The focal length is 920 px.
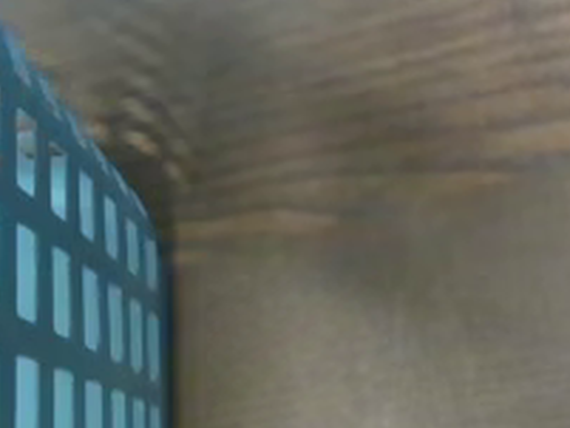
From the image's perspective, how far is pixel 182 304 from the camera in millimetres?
410

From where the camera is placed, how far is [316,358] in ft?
1.267

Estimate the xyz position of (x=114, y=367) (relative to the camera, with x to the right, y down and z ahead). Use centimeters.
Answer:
(-5.8, 5.2, 30.6)

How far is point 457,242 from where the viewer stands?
1.265ft

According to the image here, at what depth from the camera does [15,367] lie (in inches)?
9.00

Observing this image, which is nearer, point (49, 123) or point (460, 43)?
point (49, 123)

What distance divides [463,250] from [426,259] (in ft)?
0.050

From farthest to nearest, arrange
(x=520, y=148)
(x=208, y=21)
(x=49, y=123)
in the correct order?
(x=208, y=21) > (x=520, y=148) > (x=49, y=123)

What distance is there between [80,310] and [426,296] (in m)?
0.159

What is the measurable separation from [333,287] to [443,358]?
5.5cm

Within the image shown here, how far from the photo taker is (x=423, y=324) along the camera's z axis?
379 mm

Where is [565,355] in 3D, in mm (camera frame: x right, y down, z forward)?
(107, 55, 361)

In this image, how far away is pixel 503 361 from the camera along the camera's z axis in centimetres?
36.6

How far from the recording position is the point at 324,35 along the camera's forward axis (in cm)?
43.1

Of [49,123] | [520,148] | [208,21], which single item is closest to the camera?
[49,123]

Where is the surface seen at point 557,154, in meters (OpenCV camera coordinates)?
(0.110, -0.024, 0.386)

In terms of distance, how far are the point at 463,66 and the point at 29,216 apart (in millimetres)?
225

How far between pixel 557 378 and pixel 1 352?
224 mm

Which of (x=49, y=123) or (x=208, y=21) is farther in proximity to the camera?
(x=208, y=21)

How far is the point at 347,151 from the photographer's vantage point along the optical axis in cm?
41.1

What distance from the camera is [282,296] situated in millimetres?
399

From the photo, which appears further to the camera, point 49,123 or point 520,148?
point 520,148

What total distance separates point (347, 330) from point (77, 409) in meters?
0.150
